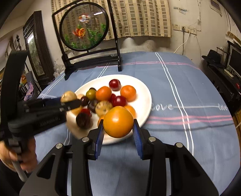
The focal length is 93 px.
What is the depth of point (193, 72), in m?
0.316
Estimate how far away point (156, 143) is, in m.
0.069
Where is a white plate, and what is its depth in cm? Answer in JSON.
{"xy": [144, 93], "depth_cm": 25.4}
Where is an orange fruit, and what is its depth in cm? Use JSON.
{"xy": [118, 121], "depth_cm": 10.1}
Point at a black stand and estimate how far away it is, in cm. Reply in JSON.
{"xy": [93, 61], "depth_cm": 49.4}
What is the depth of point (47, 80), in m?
1.261
